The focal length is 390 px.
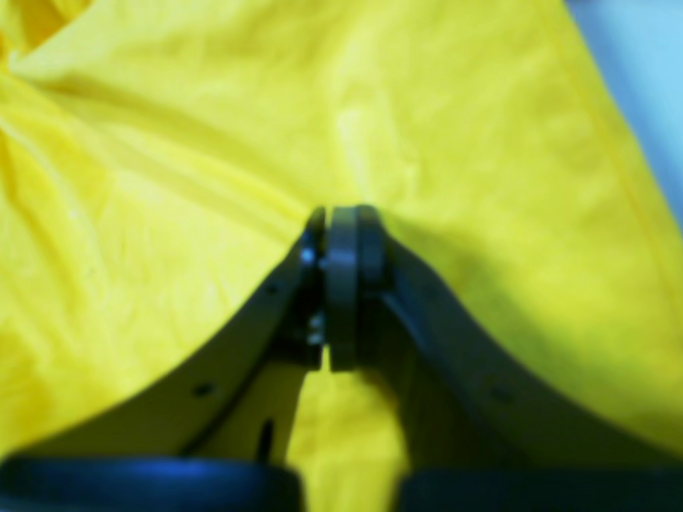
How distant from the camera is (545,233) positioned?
0.126 m

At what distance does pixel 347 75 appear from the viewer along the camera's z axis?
5.70 inches

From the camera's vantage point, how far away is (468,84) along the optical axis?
13.3 centimetres

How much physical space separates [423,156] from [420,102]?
1.9cm

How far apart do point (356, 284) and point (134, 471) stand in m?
0.059

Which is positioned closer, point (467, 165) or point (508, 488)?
point (508, 488)

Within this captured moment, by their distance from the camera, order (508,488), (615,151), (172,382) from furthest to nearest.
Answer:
(615,151)
(172,382)
(508,488)

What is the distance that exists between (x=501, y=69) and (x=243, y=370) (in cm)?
12.5

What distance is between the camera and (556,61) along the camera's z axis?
0.124 m

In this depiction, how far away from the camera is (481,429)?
0.175ft

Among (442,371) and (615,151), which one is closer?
(442,371)

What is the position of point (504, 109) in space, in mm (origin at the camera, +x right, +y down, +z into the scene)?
(55, -49, 130)

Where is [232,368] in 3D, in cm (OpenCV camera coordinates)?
(-1.8, 1.8, 6.5)

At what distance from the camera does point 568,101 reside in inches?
4.87

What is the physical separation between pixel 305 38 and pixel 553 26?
8.6 cm

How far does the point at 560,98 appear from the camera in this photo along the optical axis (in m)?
0.124

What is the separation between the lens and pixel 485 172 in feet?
0.435
